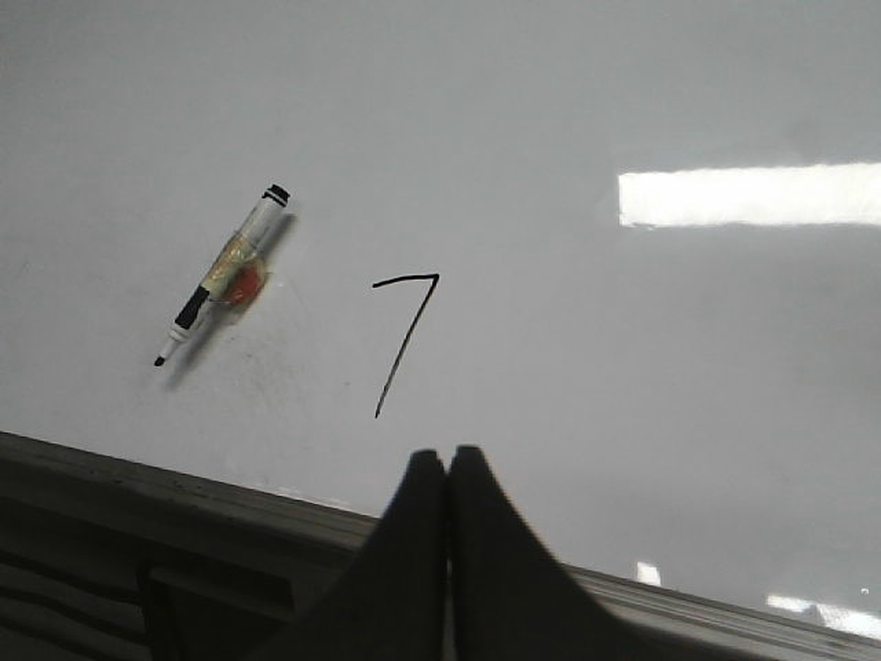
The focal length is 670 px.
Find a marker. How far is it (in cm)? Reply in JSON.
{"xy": [240, 248], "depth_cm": 43.0}
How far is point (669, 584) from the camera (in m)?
0.300
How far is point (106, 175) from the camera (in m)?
0.547
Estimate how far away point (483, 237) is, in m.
0.394
